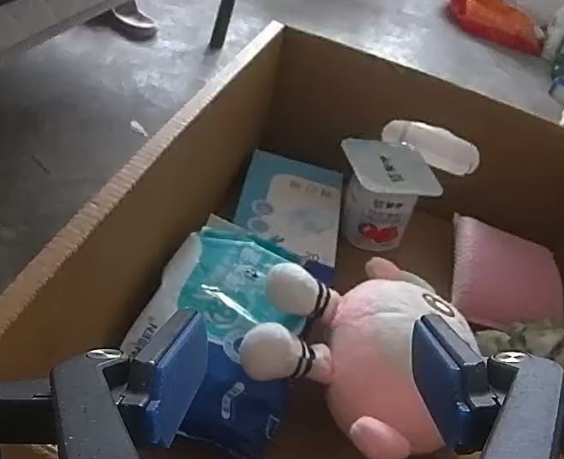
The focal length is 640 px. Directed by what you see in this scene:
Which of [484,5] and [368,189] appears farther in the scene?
[484,5]

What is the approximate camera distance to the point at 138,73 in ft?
4.346

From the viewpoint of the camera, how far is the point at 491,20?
213.5 centimetres

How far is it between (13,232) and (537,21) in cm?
206.7

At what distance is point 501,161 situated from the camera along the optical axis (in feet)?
1.489

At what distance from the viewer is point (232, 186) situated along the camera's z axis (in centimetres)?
44.1

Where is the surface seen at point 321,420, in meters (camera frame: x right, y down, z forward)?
(0.019, 0.095, 0.310)

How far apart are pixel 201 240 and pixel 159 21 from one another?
1.341 metres

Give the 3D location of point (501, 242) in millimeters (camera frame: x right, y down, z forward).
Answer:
(156, 11, 440)

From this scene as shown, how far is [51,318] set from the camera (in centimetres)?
22.5

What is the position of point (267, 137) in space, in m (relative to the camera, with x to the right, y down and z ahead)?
(-0.011, -0.070, 0.488)

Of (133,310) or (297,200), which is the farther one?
(297,200)

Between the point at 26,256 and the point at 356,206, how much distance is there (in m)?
0.615

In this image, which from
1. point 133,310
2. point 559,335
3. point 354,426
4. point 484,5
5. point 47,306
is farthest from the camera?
point 484,5

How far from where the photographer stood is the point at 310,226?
16.30 inches

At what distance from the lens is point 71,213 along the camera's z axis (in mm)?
962

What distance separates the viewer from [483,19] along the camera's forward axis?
2142mm

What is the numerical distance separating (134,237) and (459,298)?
21.5 cm

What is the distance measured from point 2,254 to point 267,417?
705mm

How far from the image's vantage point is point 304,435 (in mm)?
300

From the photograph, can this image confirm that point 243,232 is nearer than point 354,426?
No

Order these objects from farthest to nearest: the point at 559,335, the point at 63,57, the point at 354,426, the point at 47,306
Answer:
the point at 63,57, the point at 559,335, the point at 354,426, the point at 47,306

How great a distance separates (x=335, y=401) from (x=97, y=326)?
0.364 feet
